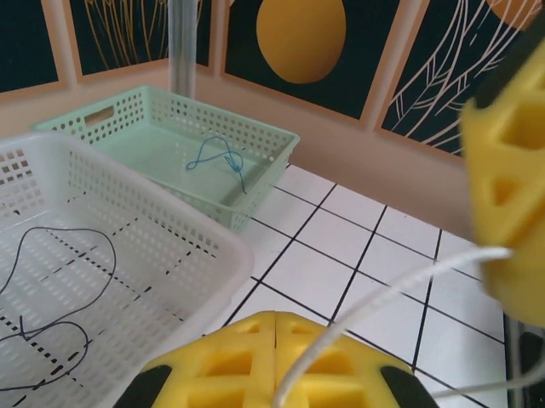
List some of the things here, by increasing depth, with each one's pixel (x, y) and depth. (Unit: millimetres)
1. white plastic basket: [177, 268], 387 mm
2. blue wire: [228, 155], 648 mm
3. green plastic basket: [153, 132], 676 mm

